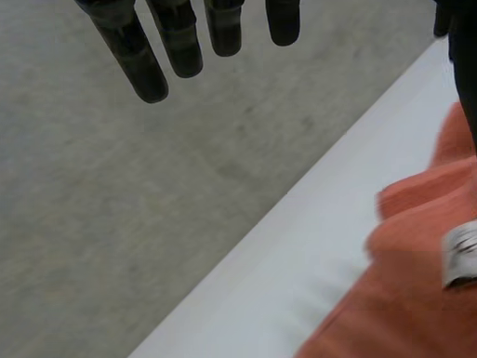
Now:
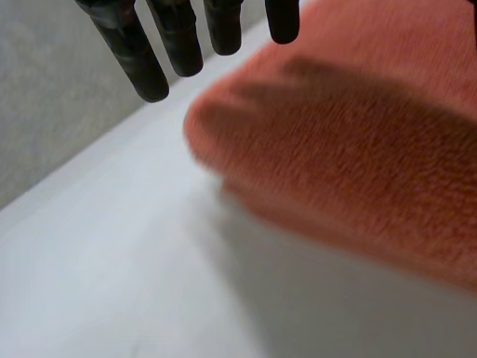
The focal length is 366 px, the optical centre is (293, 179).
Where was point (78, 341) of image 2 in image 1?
out of view
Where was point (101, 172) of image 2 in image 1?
[234, 303]
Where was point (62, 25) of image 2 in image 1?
[181, 176]
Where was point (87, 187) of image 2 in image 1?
[226, 320]
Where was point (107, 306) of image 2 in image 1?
out of view
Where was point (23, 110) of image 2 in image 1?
[154, 252]
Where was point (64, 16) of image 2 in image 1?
[182, 168]
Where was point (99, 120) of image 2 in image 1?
[213, 251]
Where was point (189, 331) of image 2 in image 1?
out of view
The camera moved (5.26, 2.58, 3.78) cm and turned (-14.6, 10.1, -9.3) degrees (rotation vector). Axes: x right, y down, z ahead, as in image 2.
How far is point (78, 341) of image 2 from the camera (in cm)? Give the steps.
In image 1: out of view, so can't triangulate
Depth ≈ 19.4 cm
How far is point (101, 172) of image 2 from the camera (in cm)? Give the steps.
In image 1: (234, 303)
Lens distortion: small
With the camera's turn undone = (234, 303) rotated by (14.6, -10.1, 9.3) degrees = (158, 193)
Disparity in x = 158 - 101 = 57 px
Pixels from centre = 158 - 293 = -135 px
Depth = (focal length × move right - pixels from centre × move ahead) / disparity = (366 × 5.26 - (-135) × 3.78) / 57 = (1925.16 - (-510.3)) / 57 = 2435.46 / 57 = 42.7 cm
